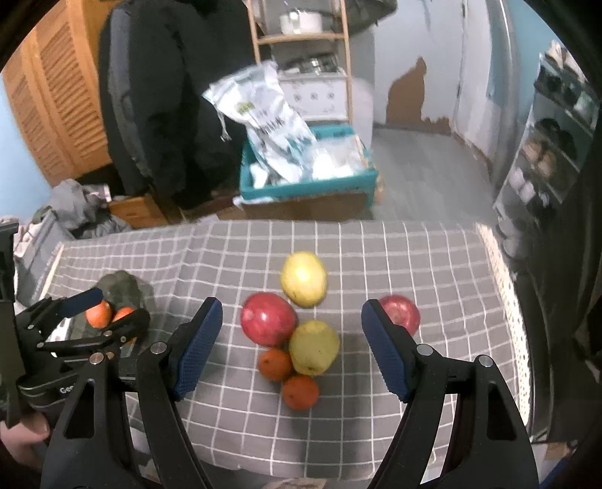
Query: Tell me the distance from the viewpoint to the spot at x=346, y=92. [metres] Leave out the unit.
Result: 0.617
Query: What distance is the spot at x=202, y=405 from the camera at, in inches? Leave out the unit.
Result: 9.6
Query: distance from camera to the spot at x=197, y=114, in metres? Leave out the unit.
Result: 0.571
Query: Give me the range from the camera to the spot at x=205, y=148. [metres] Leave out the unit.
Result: 0.649
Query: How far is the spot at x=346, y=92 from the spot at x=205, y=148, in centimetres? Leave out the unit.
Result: 48.5
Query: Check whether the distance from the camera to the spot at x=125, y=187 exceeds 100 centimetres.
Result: No
